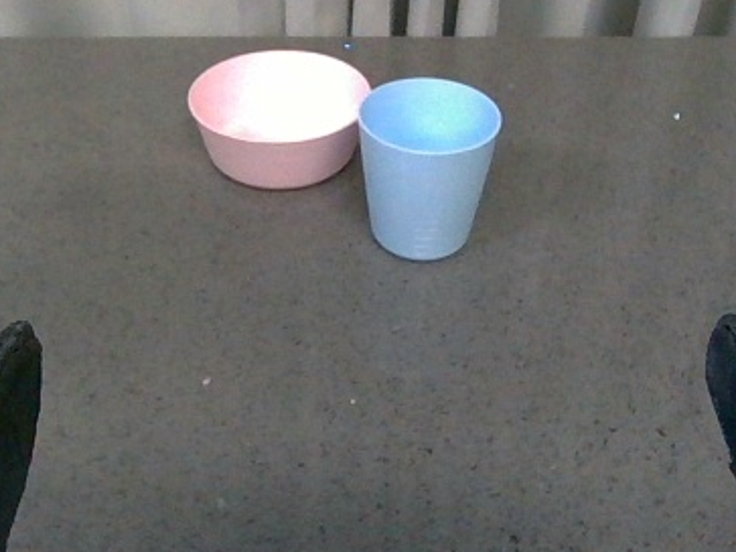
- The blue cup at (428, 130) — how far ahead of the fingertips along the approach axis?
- 347 mm.
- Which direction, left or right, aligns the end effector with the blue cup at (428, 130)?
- Right.
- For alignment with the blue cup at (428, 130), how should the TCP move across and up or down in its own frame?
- Right by 64 mm; down by 155 mm.
